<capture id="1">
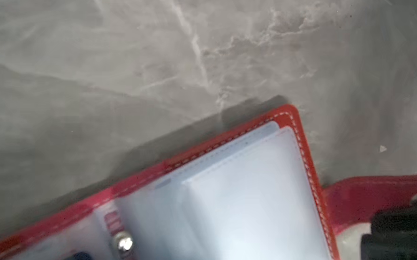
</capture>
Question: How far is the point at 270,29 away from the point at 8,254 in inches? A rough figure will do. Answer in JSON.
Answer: {"estimate_in": 4}

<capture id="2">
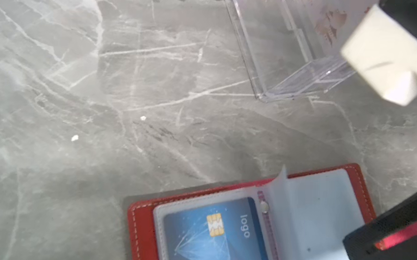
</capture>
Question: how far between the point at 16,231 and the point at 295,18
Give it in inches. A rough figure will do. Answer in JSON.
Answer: {"estimate_in": 9}

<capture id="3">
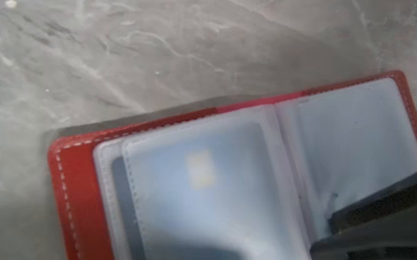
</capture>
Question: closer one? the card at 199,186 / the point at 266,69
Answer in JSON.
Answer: {"estimate": "card at 199,186"}

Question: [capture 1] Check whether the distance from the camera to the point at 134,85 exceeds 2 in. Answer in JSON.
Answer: {"estimate": true}

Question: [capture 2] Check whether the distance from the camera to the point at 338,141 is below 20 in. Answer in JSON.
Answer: {"estimate": true}

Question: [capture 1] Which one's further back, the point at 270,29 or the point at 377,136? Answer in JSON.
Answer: {"estimate": "point at 377,136"}

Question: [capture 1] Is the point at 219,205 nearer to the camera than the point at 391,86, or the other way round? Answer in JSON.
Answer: {"estimate": "point at 219,205"}

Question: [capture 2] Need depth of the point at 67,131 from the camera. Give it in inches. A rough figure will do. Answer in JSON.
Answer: {"estimate_in": 7}

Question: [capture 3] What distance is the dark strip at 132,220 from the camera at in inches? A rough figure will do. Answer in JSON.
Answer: {"estimate_in": 4}

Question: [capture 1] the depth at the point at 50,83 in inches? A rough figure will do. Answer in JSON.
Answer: {"estimate_in": 4}

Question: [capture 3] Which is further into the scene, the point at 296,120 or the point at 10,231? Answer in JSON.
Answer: {"estimate": "point at 296,120"}

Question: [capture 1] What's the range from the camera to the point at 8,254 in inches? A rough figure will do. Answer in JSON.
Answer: {"estimate_in": 3}

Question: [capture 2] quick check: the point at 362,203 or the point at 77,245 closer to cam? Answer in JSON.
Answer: {"estimate": "point at 77,245"}

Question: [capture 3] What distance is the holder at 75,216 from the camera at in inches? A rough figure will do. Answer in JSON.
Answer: {"estimate_in": 4}

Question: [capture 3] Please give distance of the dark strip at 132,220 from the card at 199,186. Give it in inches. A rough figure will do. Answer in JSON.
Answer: {"estimate_in": 1}

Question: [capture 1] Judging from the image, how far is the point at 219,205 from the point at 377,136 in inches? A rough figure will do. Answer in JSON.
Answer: {"estimate_in": 4}

